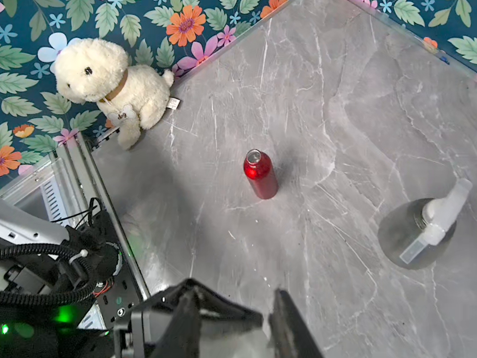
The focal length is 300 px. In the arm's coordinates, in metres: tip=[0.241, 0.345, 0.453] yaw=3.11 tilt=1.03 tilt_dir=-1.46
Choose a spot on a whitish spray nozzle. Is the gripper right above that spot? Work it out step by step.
Whitish spray nozzle: pixel (442, 208)
Spot straight below the gripper: (290, 333)
Gap right in the image ≈ 0.176 m
Gap up in the image ≈ 0.105 m
Image right, in the arm's axes = (cos(yaw), sin(yaw)) = (cos(3.11), sin(3.11)) = (-1.000, 0.032)
Image up, in the arm's axes = (-sin(yaw), cos(yaw)) = (-0.032, -1.000)
Move = gap right × image right + gap up × image up = 0.176 × (-1.000, 0.032) + 0.105 × (-0.032, -1.000) = (-0.179, -0.099) m
New position = tip + move = (0.241, 0.345) + (-0.179, -0.099) = (0.062, 0.246) m
Distance to move = √((-0.179)² + (-0.099)²) = 0.205 m
Lined up (within 0.02 m)? 0.205 ≥ 0.02, so no
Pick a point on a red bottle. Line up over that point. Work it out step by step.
Red bottle: pixel (258, 170)
Spot straight below the gripper: (290, 333)
Gap right in the image ≈ -0.023 m
Gap up in the image ≈ 0.203 m
Image right, in the arm's axes = (cos(yaw), sin(yaw)) = (cos(3.11), sin(3.11)) = (-1.000, 0.032)
Image up, in the arm's axes = (-sin(yaw), cos(yaw)) = (-0.032, -1.000)
Move = gap right × image right + gap up × image up = -0.023 × (-1.000, 0.032) + 0.203 × (-0.032, -1.000) = (0.017, -0.204) m
New position = tip + move = (0.241, 0.345) + (0.017, -0.204) = (0.258, 0.141) m
Distance to move = √(0.017² + (-0.204)²) = 0.205 m
Lined up before the move (within 0.02 m)? 0.205 ≥ 0.02, so no
